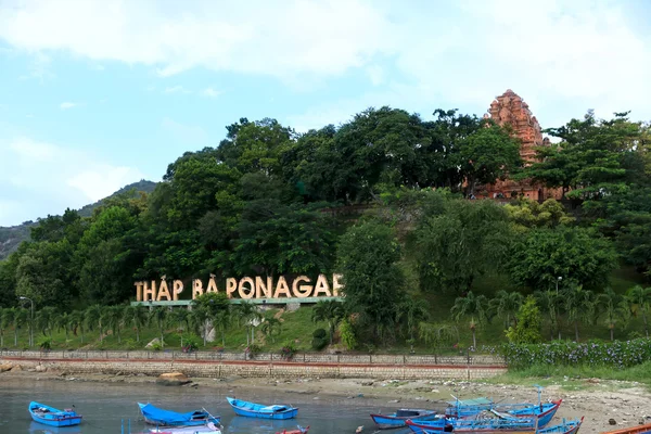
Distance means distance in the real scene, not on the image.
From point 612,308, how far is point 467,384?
12.8m

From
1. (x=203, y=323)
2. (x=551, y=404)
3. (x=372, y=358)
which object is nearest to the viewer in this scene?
(x=551, y=404)

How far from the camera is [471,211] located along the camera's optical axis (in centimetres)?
6334

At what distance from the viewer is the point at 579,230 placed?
63375 millimetres

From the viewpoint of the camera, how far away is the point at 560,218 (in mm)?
71438

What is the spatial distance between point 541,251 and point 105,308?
4207cm

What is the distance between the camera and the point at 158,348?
212ft

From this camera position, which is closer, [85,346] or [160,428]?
[160,428]

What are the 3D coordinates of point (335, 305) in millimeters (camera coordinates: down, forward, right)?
(7435, 59781, 867)

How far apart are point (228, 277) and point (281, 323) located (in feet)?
46.7

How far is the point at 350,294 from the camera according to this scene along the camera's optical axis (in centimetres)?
5756

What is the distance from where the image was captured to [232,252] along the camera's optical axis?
79.7 meters

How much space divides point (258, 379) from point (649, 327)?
3127cm

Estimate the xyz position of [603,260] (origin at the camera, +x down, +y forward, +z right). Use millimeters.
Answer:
(3704, 59938, 23461)

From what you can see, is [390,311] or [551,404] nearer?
[551,404]

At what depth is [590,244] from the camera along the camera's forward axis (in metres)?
60.8

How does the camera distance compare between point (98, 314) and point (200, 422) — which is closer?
point (200, 422)

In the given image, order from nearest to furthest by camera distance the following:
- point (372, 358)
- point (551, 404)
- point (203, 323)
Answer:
1. point (551, 404)
2. point (372, 358)
3. point (203, 323)

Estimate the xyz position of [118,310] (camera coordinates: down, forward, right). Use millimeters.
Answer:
(9281, 70312, -20440)

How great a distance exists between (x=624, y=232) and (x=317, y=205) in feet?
104

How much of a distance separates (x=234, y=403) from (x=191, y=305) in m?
27.4

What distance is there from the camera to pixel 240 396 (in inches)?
2008

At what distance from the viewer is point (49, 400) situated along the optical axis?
2041 inches
